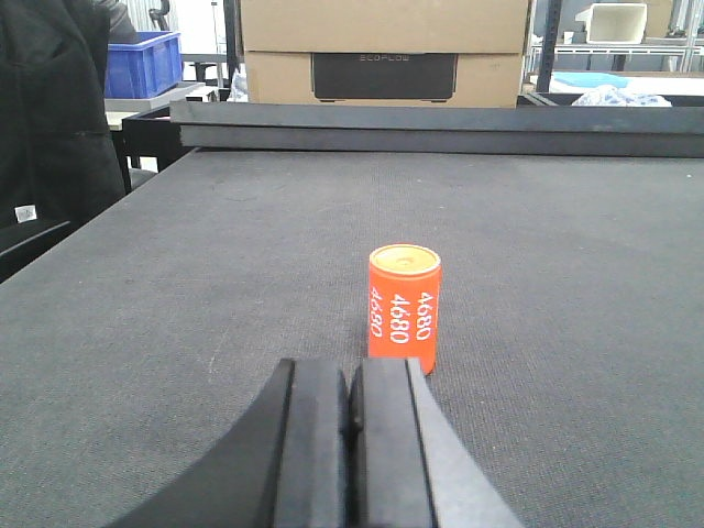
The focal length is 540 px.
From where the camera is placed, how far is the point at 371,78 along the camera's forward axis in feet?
2.900

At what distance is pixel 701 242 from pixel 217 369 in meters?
0.515

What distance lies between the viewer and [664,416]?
32.9 cm

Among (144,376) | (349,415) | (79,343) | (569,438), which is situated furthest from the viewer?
(79,343)

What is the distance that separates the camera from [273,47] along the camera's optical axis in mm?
853

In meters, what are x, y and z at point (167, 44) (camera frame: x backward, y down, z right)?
(-1.470, -0.524, -0.459)

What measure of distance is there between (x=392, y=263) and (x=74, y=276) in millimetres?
321

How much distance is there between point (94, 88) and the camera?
98.9 centimetres

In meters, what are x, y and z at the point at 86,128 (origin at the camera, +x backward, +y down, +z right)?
(-0.981, -0.200, -0.451)

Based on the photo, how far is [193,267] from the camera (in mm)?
523

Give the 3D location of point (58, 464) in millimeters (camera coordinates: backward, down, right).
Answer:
(-293, 120, -149)

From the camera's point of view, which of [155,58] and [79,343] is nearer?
[79,343]

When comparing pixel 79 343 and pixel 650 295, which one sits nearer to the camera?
pixel 79 343

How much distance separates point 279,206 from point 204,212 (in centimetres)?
9.2

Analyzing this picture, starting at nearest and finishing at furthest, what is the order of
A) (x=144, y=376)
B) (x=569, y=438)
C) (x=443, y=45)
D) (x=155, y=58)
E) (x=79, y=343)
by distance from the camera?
(x=569, y=438) → (x=144, y=376) → (x=79, y=343) → (x=443, y=45) → (x=155, y=58)

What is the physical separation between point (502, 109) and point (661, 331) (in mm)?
533

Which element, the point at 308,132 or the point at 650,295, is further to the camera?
the point at 308,132

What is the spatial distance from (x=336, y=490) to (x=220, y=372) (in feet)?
1.014

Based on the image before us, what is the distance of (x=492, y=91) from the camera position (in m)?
0.907

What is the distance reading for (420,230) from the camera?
605 mm

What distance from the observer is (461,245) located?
565 millimetres

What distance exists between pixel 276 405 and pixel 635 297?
0.456 m

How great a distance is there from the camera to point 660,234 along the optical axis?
59.5cm
